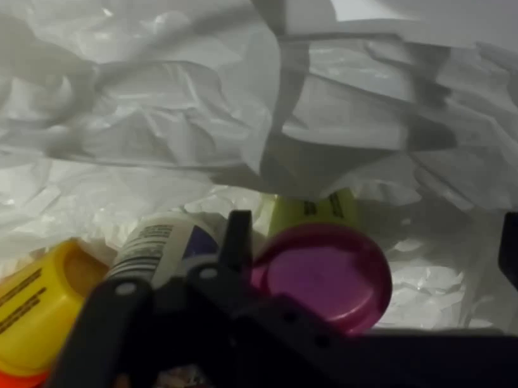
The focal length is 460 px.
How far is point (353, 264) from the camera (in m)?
0.159
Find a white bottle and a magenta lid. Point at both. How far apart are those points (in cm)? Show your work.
White bottle: pixel (171, 237), depth ≈ 19.8 cm
Magenta lid: pixel (321, 266), depth ≈ 15.9 cm
Difference across the image ≈ 6.1 cm
Depth difference = 19.8 − 15.9 = 3.9 cm
Distance = √(difference across the image² + depth difference²) = √(6.1² + 3.9²) = 7.2 cm
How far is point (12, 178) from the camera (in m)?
0.188
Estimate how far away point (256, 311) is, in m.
0.093
